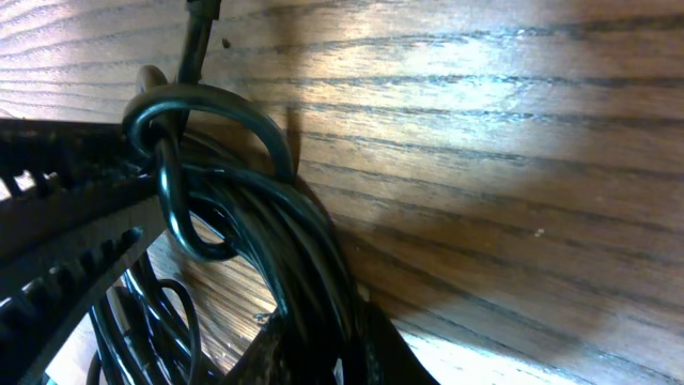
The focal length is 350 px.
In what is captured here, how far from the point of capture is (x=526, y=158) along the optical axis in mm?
63

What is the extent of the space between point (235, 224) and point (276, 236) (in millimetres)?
11

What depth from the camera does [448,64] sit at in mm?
63

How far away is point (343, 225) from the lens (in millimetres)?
91

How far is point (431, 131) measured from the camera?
7.0 cm

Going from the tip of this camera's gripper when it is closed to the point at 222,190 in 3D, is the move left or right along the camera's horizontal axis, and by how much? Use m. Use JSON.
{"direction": "left", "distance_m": 0.029}

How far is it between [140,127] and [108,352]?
107mm

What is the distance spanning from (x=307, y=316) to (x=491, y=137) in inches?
2.14

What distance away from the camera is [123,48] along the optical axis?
0.366ft

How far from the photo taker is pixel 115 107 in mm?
127

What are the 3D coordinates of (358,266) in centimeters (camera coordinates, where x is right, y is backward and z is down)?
(0.5, -9.4, 2.1)

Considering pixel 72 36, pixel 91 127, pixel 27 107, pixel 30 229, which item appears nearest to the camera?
pixel 30 229

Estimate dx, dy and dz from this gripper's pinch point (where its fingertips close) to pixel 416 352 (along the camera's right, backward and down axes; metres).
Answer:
(0.022, 0.000, 0.010)

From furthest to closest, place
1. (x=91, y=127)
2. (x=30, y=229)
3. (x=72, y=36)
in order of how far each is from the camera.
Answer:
(x=72, y=36) > (x=91, y=127) > (x=30, y=229)

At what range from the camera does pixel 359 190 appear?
0.277 feet

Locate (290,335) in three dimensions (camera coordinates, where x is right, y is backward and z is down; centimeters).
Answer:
(-1.0, -7.3, 3.1)

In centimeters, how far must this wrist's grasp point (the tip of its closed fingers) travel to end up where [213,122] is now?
6.5

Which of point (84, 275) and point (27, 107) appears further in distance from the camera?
point (27, 107)

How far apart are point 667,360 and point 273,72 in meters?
0.10

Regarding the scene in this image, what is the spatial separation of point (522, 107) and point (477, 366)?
0.06m

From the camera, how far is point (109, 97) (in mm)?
127

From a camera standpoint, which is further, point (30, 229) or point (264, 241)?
point (264, 241)

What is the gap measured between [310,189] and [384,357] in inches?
1.80

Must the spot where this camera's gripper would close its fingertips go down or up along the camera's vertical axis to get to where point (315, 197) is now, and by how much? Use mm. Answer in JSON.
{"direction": "up", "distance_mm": 33}

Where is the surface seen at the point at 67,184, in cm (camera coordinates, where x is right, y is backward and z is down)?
(-6.1, -7.7, -0.1)

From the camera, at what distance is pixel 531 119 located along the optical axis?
0.196 ft

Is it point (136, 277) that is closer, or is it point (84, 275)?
point (84, 275)
